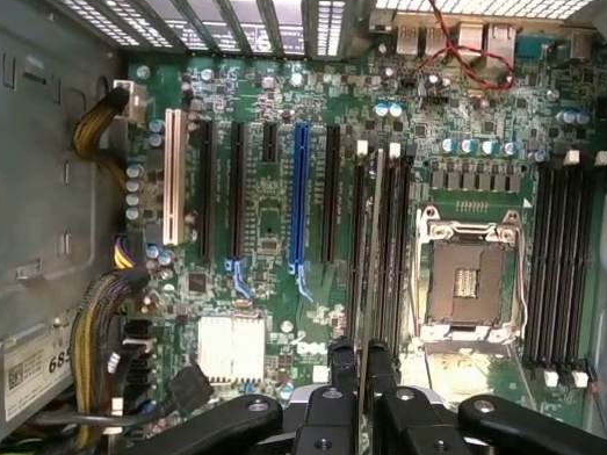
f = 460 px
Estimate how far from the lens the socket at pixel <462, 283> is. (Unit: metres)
Approx. 0.306 m.
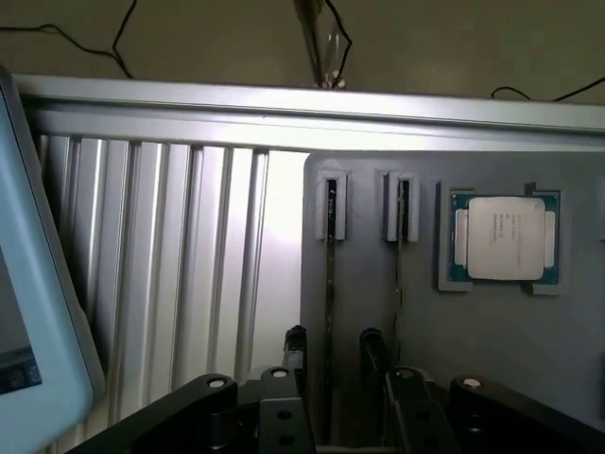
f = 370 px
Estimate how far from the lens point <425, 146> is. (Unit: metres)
Approx. 0.210 m.
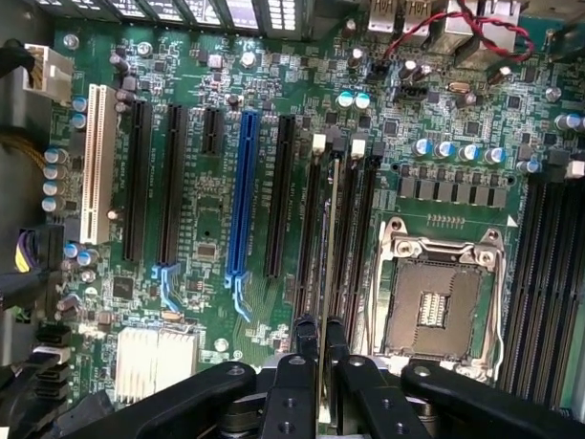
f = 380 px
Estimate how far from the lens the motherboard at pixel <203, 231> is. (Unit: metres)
Approx. 0.218 m.
